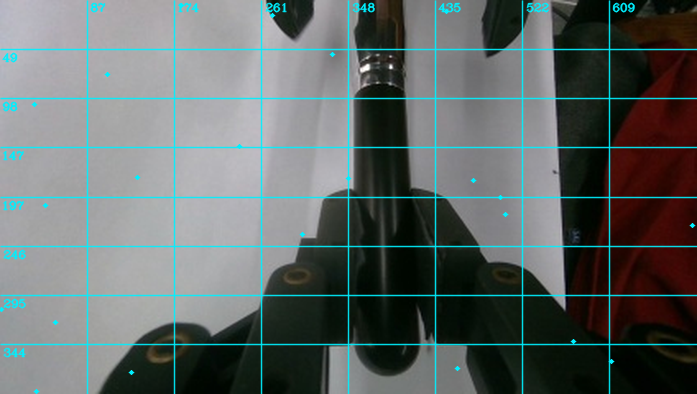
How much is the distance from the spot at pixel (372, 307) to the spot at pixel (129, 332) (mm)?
102mm.
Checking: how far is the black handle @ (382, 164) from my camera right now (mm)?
91mm.
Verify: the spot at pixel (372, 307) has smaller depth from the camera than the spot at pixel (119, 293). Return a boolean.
True
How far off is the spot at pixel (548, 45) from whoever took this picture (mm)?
197mm.
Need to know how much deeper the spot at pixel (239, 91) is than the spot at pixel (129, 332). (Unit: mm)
38mm.
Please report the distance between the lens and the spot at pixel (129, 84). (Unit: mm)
167mm.
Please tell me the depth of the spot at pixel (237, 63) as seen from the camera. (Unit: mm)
176mm.
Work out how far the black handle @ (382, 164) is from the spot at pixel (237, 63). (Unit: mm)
121mm.
